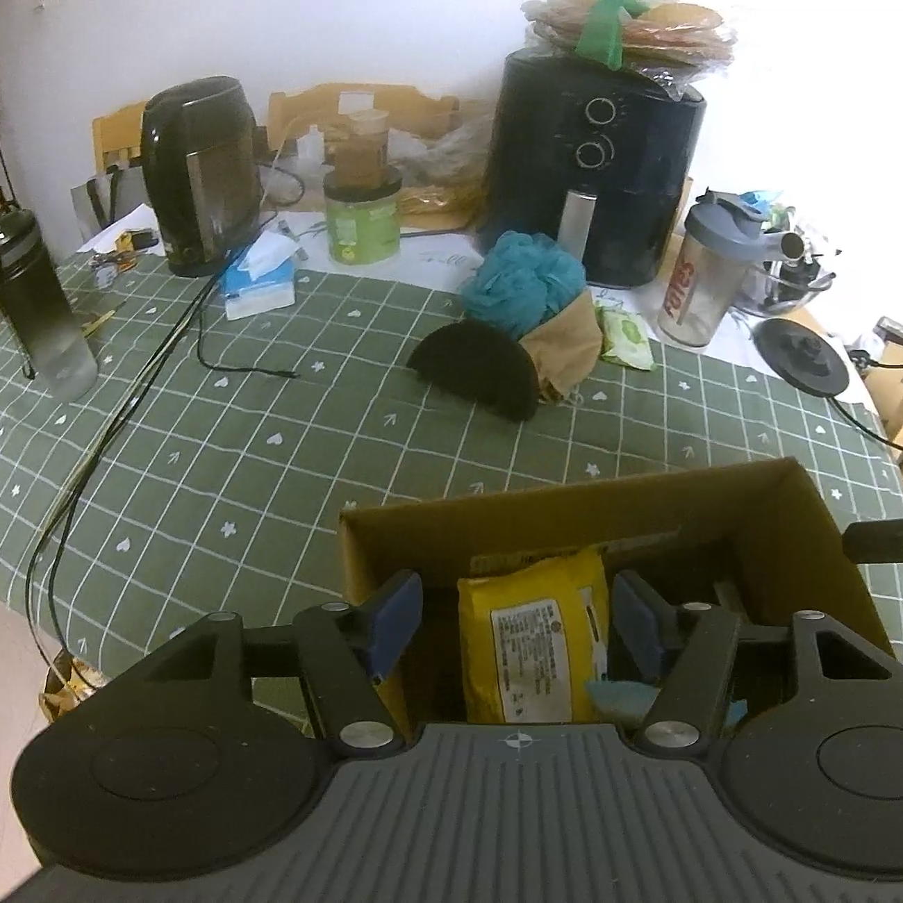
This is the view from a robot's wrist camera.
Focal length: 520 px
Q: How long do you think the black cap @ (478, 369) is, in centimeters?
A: Somewhere around 11.4 cm.
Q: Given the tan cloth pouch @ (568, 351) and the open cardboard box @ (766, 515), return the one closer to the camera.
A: Closer: the open cardboard box
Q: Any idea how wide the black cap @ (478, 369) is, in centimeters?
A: I'd estimate 6.9 cm.
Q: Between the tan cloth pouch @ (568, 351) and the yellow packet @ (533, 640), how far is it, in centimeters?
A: Around 34.0 cm, point to point.
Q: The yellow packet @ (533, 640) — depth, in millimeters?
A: 237 mm from the camera.
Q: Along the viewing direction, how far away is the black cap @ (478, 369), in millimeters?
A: It's about 450 mm away.
